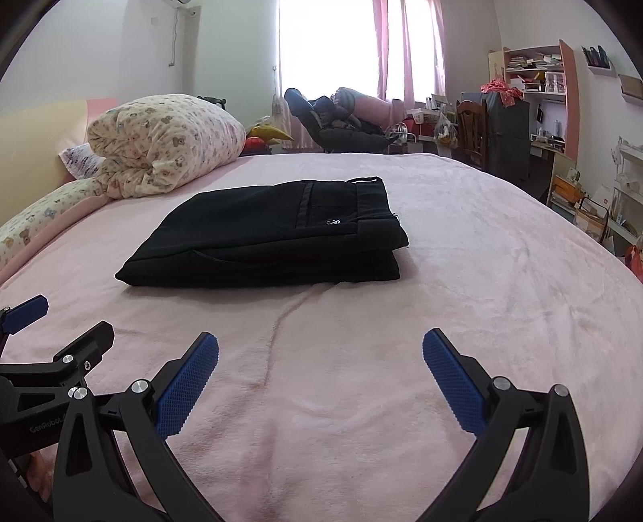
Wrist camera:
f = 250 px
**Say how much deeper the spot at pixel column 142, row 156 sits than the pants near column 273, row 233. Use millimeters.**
Just about 379 millimeters.

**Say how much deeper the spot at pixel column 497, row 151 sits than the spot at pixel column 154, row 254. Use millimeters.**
Just about 1079 millimeters.

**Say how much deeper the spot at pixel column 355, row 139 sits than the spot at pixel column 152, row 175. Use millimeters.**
Just about 899 millimeters.

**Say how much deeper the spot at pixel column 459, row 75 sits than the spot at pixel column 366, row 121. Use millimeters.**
Just about 239 millimeters.

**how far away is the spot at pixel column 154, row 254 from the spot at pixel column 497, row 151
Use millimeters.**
About 1958 millimeters apart.

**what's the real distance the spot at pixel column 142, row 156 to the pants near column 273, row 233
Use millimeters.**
Looks like 747 millimeters.

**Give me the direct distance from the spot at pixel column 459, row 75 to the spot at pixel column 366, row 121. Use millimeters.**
About 1569 millimeters, straight-line.

